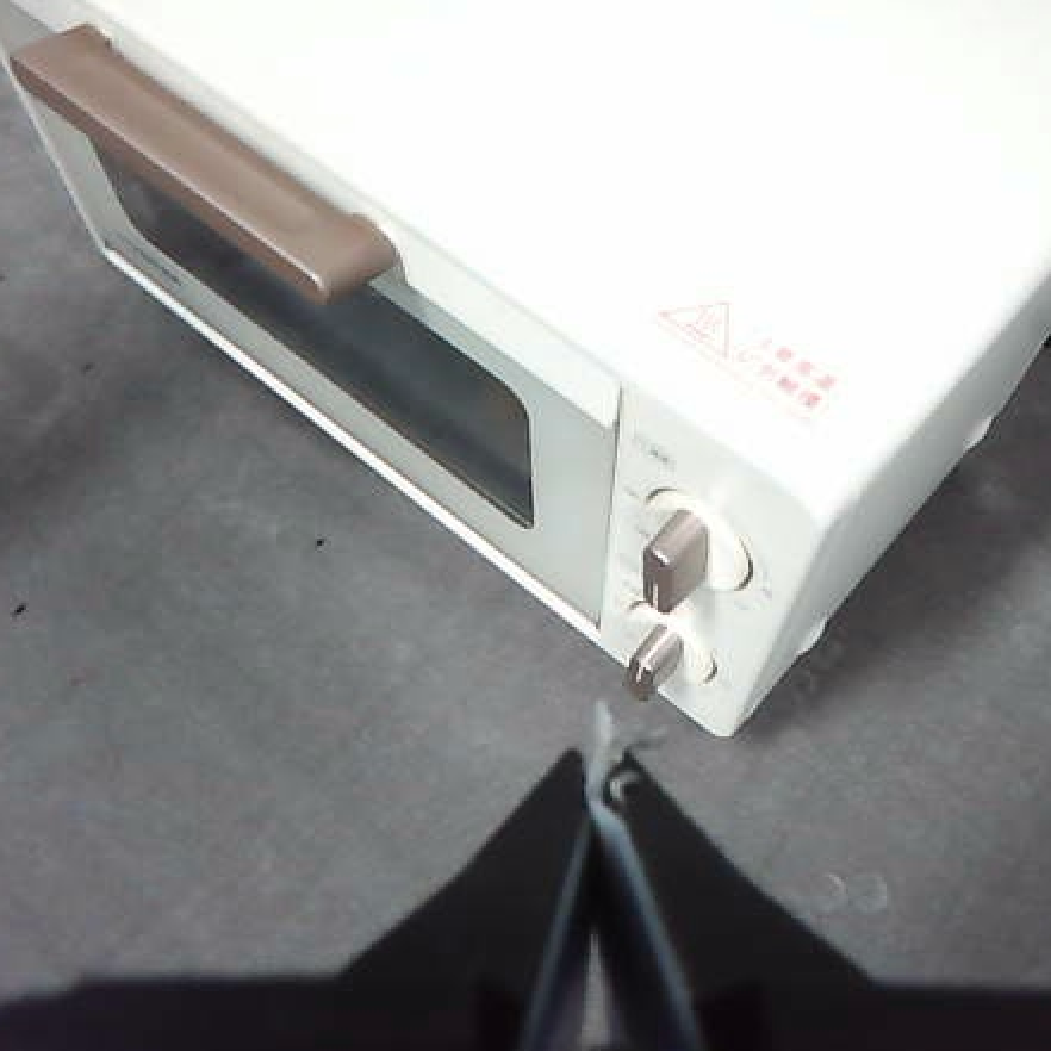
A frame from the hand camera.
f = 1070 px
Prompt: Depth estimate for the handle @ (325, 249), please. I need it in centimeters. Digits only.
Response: 29.0

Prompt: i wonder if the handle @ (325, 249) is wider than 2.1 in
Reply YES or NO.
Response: NO

